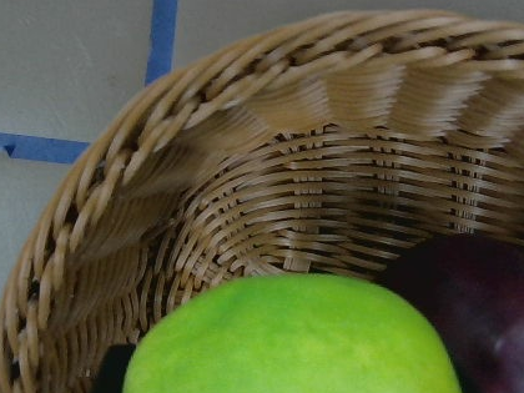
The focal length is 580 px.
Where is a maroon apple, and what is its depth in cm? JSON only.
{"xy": [508, 327], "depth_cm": 17.2}
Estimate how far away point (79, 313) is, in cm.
20.0
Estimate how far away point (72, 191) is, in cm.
17.2
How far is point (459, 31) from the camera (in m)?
0.172
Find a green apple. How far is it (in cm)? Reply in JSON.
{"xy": [296, 371], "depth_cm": 12.5}
